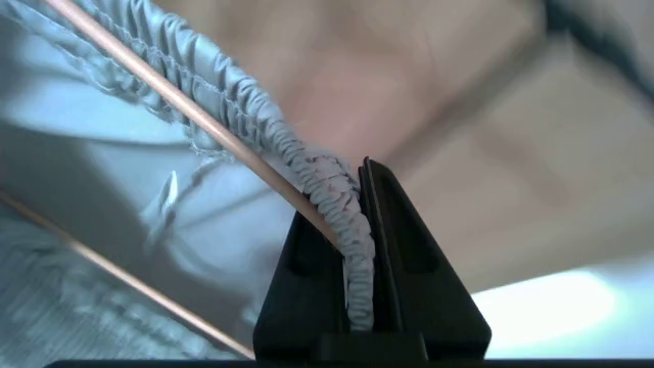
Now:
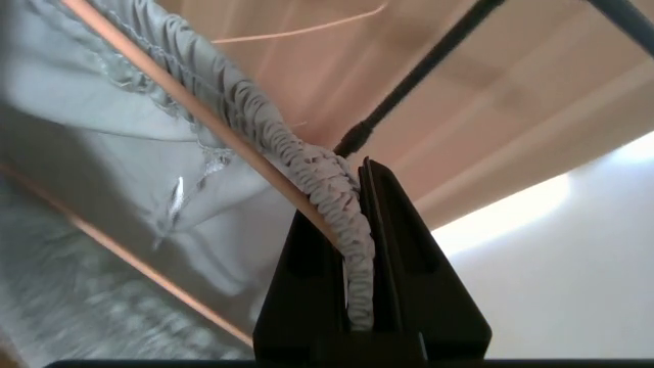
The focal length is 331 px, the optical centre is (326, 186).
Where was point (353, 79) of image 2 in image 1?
[389, 142]
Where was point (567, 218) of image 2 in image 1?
[611, 337]
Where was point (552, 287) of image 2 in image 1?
out of view
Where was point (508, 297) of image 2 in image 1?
out of view
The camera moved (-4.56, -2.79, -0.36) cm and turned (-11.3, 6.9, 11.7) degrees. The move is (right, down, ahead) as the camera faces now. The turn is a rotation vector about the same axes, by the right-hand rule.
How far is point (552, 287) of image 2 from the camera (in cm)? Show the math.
Match in image 1: out of view, so can't triangulate
Depth ~ 91.9 cm
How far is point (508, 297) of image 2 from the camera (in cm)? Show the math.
Match in image 1: out of view, so can't triangulate
Depth ~ 100.3 cm
